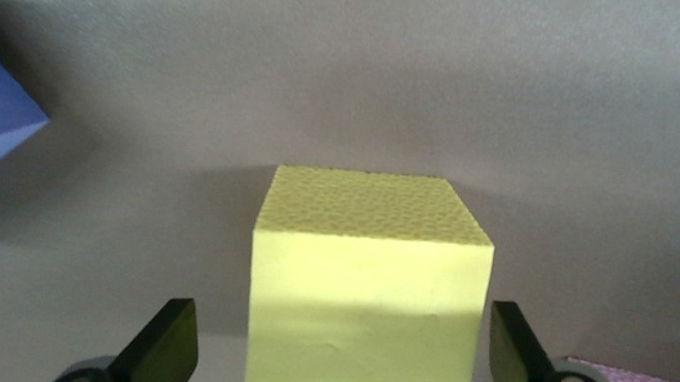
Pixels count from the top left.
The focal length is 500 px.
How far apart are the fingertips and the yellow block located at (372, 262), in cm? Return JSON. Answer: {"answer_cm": 5.3}
